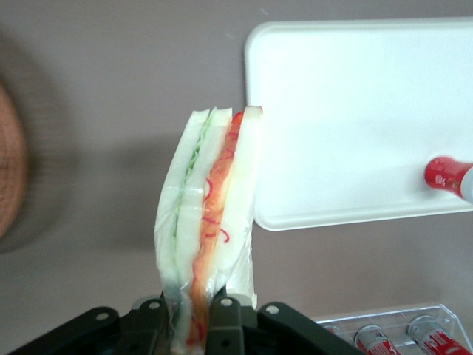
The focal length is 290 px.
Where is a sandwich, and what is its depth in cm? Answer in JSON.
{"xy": [211, 214], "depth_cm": 13.3}
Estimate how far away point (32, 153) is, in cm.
35.1
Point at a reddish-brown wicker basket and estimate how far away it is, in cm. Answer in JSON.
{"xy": [9, 178], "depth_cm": 31.4}
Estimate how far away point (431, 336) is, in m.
0.457
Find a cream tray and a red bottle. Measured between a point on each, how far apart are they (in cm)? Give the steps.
Cream tray: pixel (362, 119), depth ≈ 38.9 cm
Red bottle: pixel (448, 177), depth ≈ 37.7 cm
Offset in the image plane ≈ 13.5 cm
Depth offset = 38.9 − 37.7 = 1.2 cm
Total distance = √(offset in the image plane² + depth offset²) = √(13.5² + 1.2²) = 13.6 cm
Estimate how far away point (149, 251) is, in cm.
40.2
